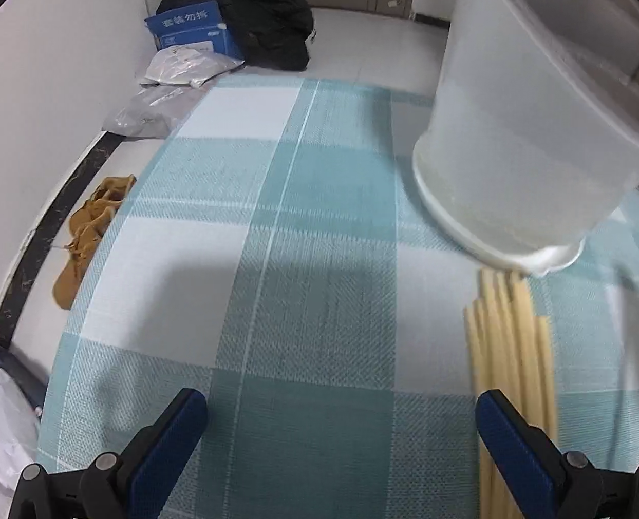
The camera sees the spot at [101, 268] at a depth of 13.5 centimeters.
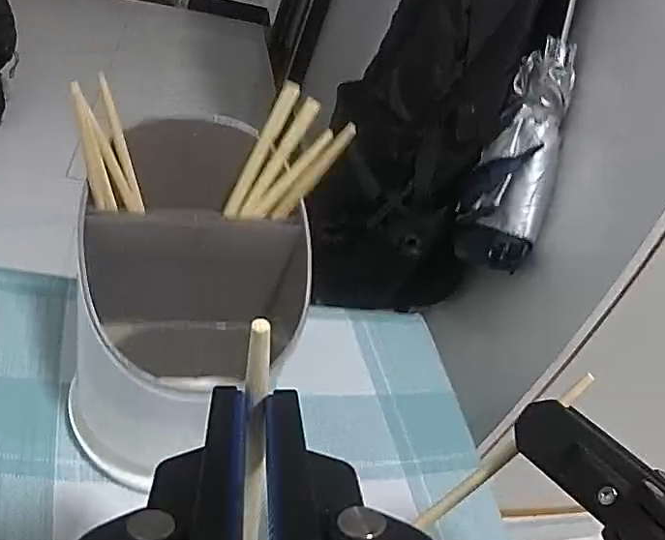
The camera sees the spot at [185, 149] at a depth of 28.2 centimeters.
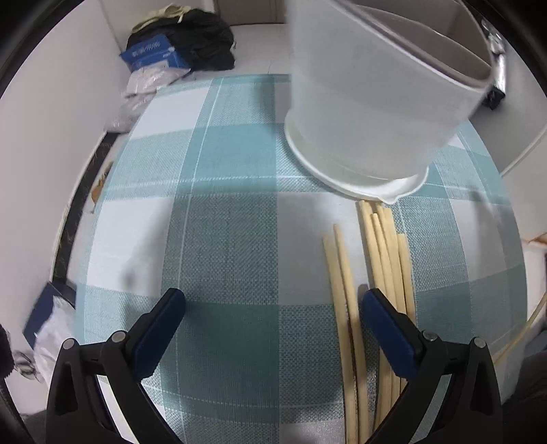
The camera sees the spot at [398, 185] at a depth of 11.8 centimeters.
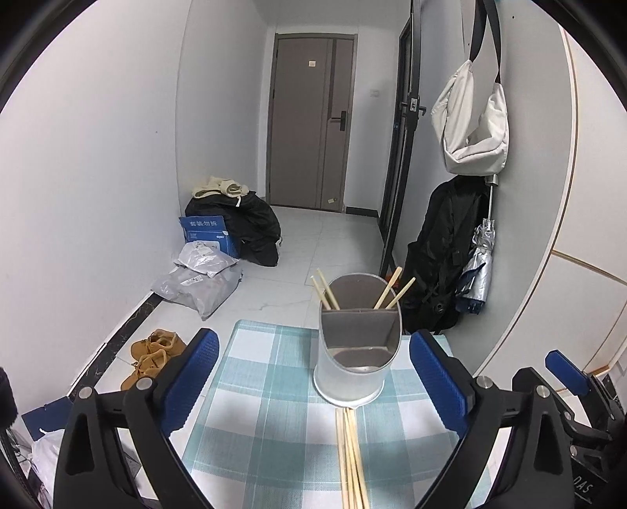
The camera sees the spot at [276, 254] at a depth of 146.1 centimeters.
